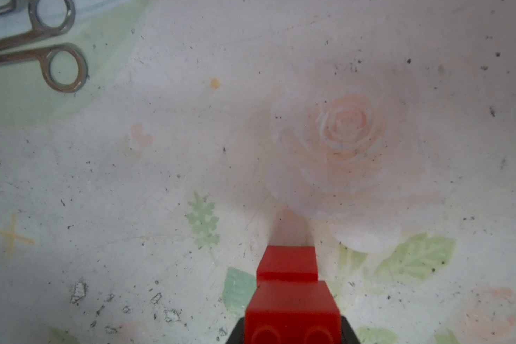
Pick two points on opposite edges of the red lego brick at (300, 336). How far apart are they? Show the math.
Actual size ≈ 3.1 cm
Endpoints: (244, 336), (340, 337)
Size in pixels = √((340 − 244)² + (337 − 336)²) = 96 px
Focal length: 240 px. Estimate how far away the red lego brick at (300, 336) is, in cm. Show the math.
Depth = focal length × actual size ÷ size in pixels = 240 × 3.1 ÷ 96 = 7.8 cm
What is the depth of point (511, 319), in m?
0.156
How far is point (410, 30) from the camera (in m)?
0.143
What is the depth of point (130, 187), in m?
0.161
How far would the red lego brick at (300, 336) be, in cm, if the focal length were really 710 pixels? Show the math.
Depth = focal length × actual size ÷ size in pixels = 710 × 3.1 ÷ 96 = 22.9 cm
